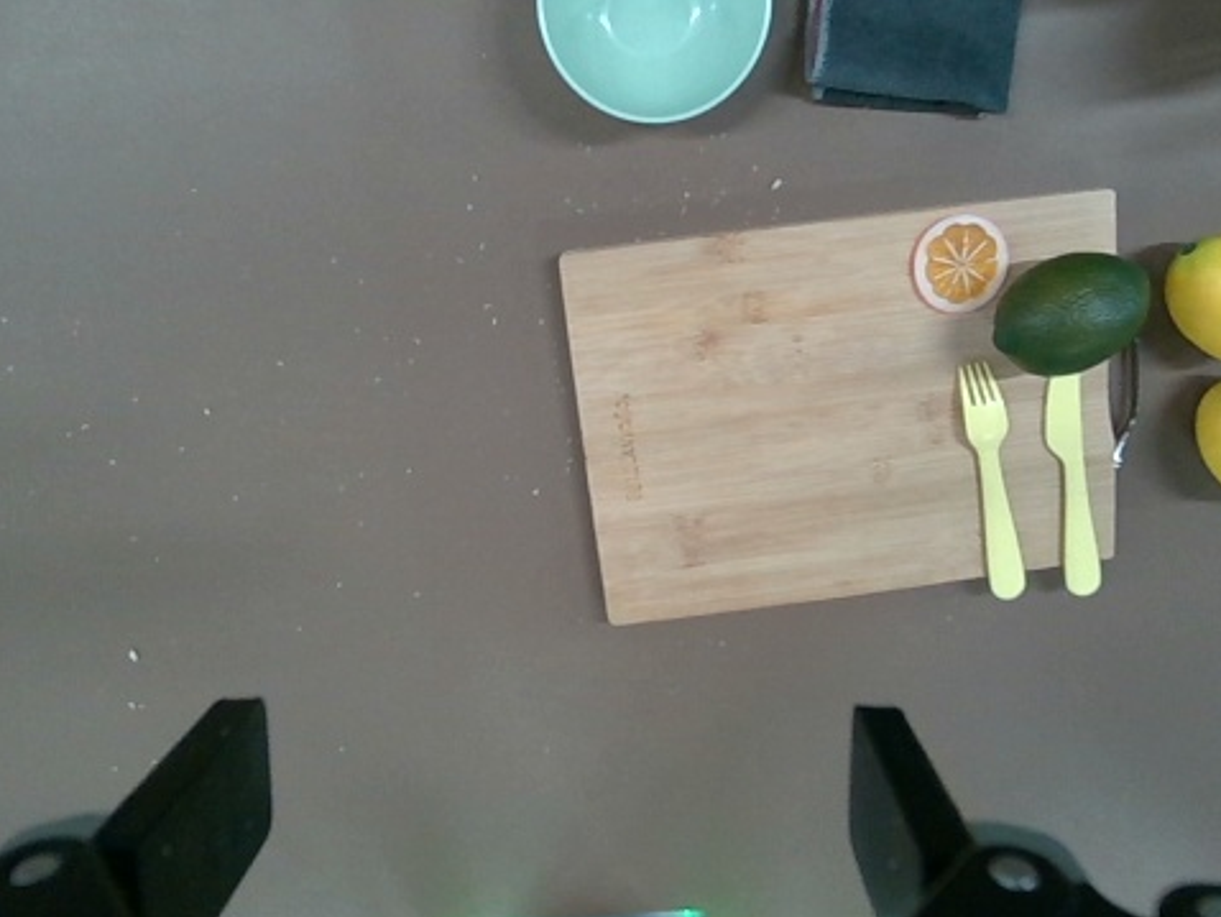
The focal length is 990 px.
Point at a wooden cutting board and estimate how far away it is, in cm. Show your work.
Location: (777, 453)
Edge pixels: (835, 219), (881, 587)
Size in pixels = √((881 - 835)² + (587 - 219)²) = 371 px
True size ≈ 23.5 cm
Depth = focal length · true size / size in pixels = 990 · 23.5 / 371 = 62.7 cm
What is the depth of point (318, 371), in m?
0.595
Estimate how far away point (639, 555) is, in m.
0.617
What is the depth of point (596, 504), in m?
0.608
